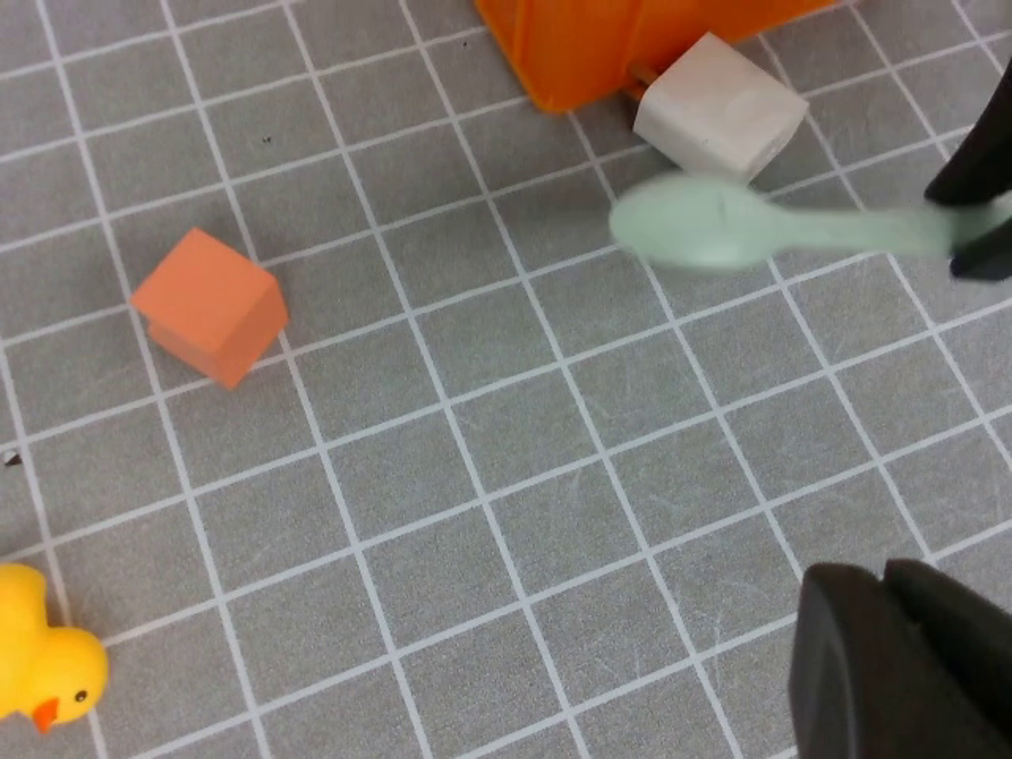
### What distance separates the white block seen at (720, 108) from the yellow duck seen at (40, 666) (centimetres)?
33.2cm

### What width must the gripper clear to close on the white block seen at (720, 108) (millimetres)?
60mm

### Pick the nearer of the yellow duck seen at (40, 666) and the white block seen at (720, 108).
the yellow duck

